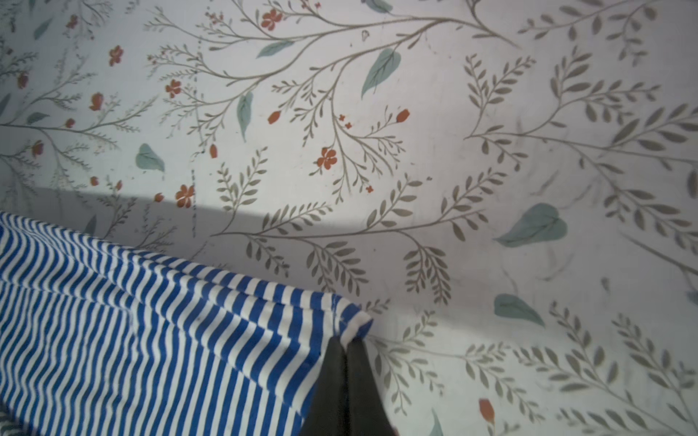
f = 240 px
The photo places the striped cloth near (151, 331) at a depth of 16 cm.
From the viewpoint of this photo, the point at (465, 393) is 12 cm away.
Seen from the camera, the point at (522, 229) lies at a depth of 12 cm.
